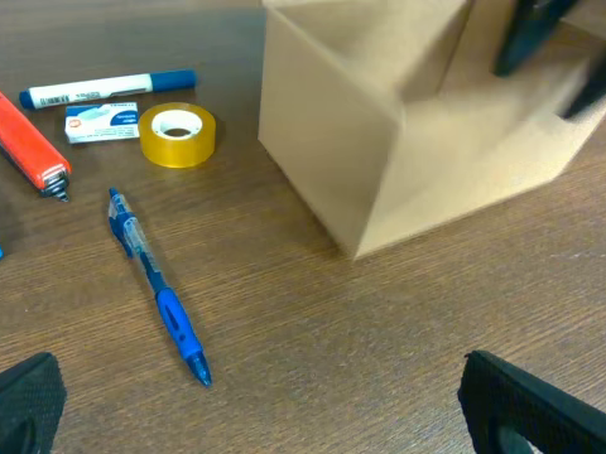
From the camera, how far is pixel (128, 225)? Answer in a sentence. The depth of pixel (128, 225) is 9.6 in.
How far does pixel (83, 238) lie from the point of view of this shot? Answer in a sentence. The distance between the lens and pixel (83, 238) is 9.5 in.
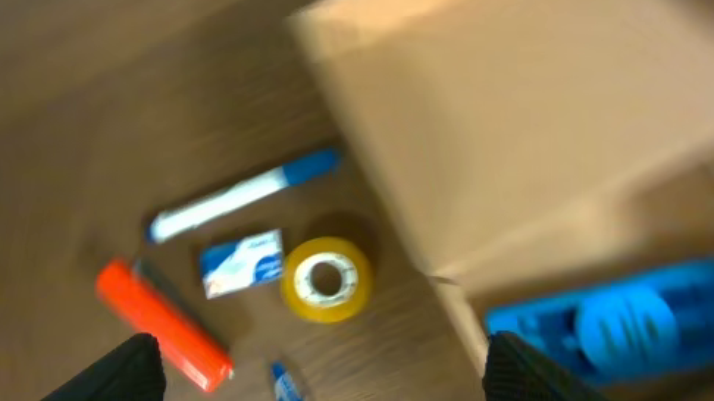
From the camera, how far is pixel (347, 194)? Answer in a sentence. The depth of pixel (347, 194) is 12.9 in.
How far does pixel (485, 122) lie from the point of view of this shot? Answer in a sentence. The distance between the lens and pixel (485, 122) is 9.4 in.
